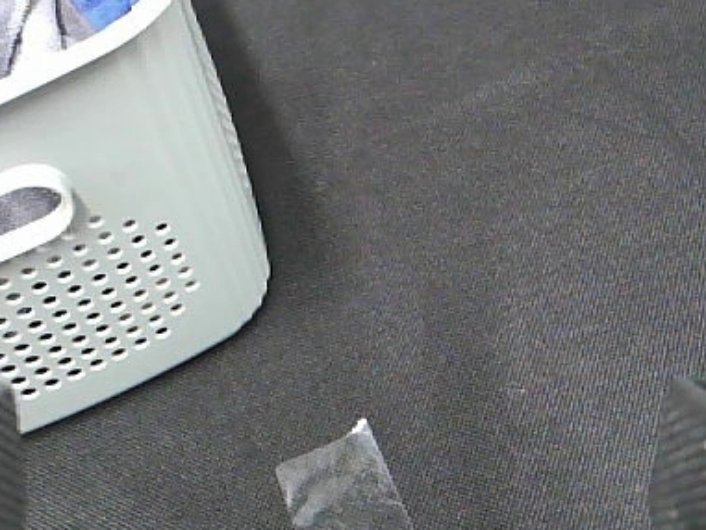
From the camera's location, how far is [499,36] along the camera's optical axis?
0.546 m

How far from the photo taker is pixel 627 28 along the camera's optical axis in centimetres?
53.1

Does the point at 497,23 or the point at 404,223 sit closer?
the point at 404,223

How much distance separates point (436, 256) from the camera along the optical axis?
455 millimetres

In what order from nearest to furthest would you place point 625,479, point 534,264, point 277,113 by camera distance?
point 625,479
point 534,264
point 277,113

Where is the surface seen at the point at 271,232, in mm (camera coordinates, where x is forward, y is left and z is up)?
(482, 43, 17)

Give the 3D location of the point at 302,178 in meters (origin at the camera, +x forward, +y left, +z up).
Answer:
(0.501, 0.028, 0.048)

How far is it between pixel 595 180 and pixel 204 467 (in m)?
0.238

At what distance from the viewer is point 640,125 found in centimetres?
48.5

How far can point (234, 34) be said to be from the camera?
58.9 cm

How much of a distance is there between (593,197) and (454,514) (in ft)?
0.581

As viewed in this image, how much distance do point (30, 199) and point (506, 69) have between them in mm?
294

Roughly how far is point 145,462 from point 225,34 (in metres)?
0.297

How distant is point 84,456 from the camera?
0.420 metres

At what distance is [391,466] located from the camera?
1.293 feet

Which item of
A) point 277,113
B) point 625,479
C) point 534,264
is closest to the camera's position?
point 625,479

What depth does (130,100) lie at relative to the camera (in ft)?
1.014

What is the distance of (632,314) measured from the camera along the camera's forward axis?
1.371ft

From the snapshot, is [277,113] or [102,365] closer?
[102,365]

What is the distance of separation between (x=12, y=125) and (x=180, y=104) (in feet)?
0.203

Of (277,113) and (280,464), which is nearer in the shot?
(280,464)

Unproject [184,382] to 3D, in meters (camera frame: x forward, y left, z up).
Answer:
(0.434, 0.079, -0.055)

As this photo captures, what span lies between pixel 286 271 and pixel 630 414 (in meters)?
0.177
